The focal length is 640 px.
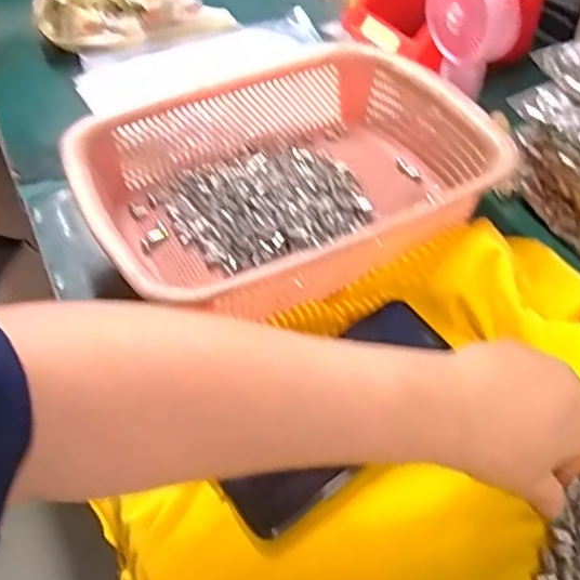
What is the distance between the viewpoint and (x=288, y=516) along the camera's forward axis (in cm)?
34.6

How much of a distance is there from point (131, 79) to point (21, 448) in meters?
0.54

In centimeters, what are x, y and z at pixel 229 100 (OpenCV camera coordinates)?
(-5.0, -16.0, 53.3)

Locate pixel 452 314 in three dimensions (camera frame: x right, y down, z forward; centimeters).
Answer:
(10.9, 1.6, 42.9)

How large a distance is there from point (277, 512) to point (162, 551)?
0.06m

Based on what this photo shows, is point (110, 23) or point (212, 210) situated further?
point (110, 23)

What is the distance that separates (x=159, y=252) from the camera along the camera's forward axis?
484mm

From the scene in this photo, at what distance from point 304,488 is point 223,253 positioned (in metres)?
0.18

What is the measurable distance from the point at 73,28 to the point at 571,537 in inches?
26.33

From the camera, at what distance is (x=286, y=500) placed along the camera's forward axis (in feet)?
1.14

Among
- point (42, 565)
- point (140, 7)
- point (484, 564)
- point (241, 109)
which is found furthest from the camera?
point (42, 565)

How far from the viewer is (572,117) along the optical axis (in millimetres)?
449

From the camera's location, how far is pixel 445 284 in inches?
16.86

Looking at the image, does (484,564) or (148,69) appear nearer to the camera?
(484,564)

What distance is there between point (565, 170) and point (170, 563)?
14.71 inches

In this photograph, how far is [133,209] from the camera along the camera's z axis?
51.3cm

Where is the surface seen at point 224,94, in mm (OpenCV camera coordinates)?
(-55, -163, 529)

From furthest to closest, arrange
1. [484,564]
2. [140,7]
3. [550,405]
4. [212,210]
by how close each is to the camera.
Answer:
[140,7]
[212,210]
[484,564]
[550,405]

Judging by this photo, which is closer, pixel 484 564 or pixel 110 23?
pixel 484 564

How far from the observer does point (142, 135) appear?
50.4 centimetres

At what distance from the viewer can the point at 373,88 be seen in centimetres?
55.8

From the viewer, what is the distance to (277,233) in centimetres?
46.8

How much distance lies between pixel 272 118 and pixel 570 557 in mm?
403
